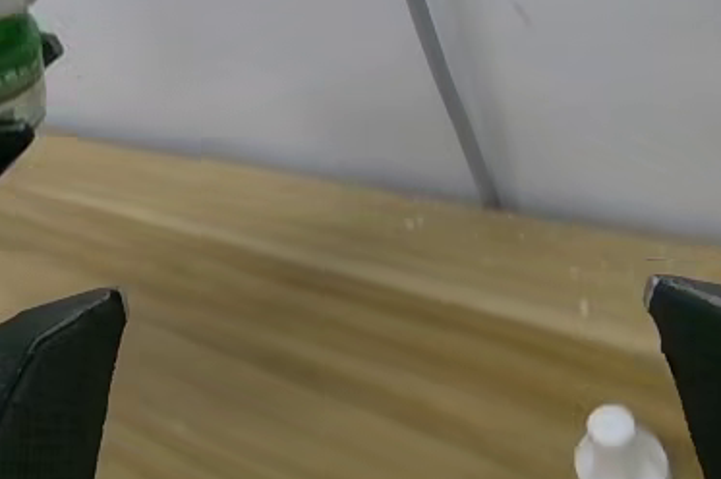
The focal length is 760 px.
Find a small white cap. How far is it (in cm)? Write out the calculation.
Position in the image: (619, 456)
Edges: (579, 478), (667, 461)
Size in pixels = sqrt((667 - 579)^2 + (478 - 461)^2) = 90 px
Physical size: about 2.6 cm
Depth = focal length * physical size / size in pixels = 760 * 2.6 / 90 = 22.0 cm
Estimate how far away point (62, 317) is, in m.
0.086
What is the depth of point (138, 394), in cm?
34.9
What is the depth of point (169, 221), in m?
0.442
